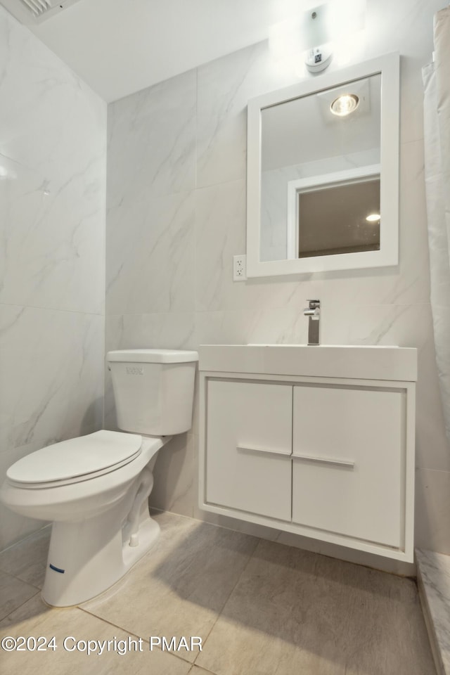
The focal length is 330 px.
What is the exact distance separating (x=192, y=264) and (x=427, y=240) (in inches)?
37.9

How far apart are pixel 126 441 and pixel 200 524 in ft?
1.91

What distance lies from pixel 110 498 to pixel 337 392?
30.2 inches

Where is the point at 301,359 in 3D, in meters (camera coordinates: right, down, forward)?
(0.22, 0.07, 0.98)

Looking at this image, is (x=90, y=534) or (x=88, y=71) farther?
(x=88, y=71)

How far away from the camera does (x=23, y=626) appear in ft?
3.12

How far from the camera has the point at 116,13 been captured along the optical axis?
135 cm

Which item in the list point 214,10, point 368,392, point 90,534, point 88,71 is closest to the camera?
point 368,392

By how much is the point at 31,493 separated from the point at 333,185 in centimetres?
149

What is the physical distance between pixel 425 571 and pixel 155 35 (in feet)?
7.57

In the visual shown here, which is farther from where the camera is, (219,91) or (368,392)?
(219,91)

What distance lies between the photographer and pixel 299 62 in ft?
4.55

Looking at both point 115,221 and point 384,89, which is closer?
point 384,89

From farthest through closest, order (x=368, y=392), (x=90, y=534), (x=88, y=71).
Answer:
(x=88, y=71) > (x=90, y=534) > (x=368, y=392)

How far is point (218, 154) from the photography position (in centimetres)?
154

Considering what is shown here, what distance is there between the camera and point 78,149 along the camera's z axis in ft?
5.48

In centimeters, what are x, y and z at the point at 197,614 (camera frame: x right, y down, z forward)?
(-8, 84, 100)

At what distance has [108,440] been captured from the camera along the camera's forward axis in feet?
4.15

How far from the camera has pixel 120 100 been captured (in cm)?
181

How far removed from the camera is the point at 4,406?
134cm

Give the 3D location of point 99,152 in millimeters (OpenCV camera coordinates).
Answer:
(-680, -1004, 1798)

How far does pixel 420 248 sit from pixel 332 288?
12.8 inches

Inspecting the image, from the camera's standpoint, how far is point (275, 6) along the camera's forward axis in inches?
51.1
